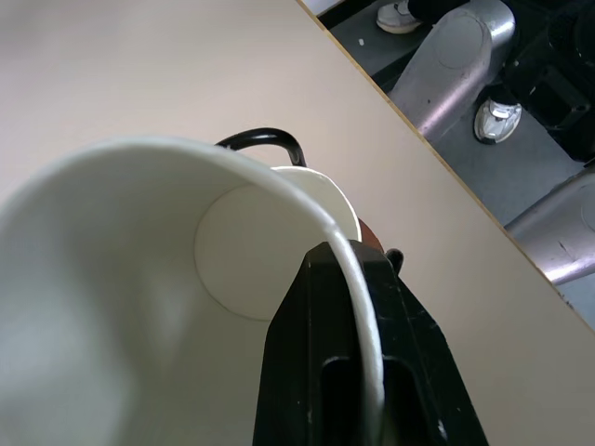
depth to pixel 157,295: 12.2 cm.
distant one of pixel 359,315, pixel 413,93: Pixel 413,93.
farther of pixel 341,311 and pixel 453,215: Pixel 453,215.
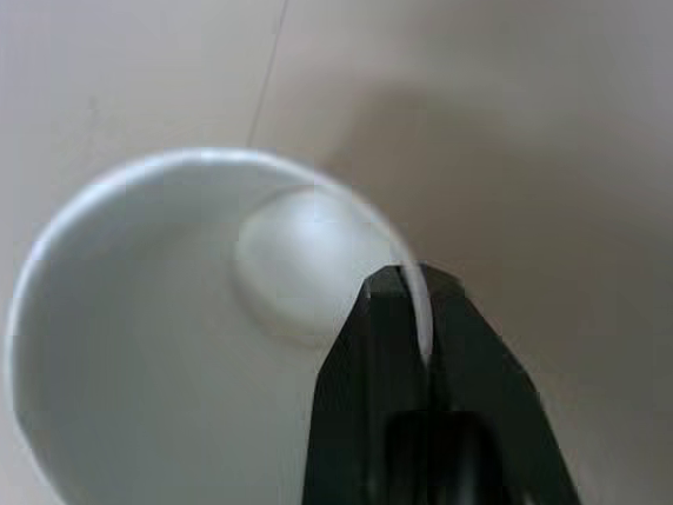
depth to pixel 278,221: 12.7 cm.
distant one of pixel 490,334, pixel 251,272: Pixel 251,272.
farther of pixel 428,486 and pixel 313,205: Pixel 313,205.
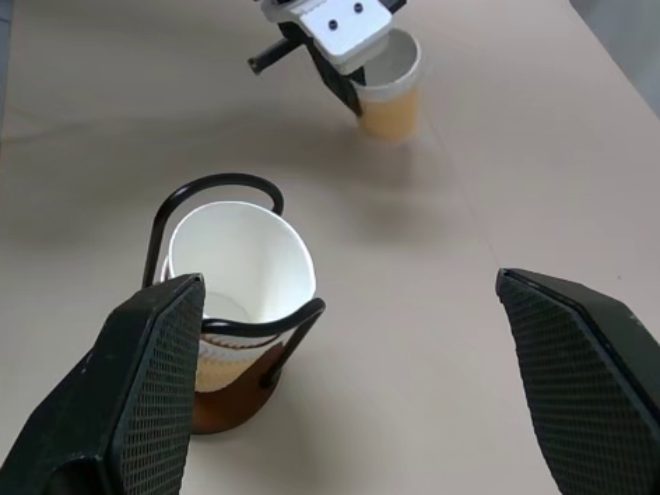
depth to pixel 143,360: 7.1 cm.
distant one of pixel 364,227, pixel 38,137: Pixel 364,227.
farther of pixel 614,427 and pixel 337,31: Pixel 337,31.
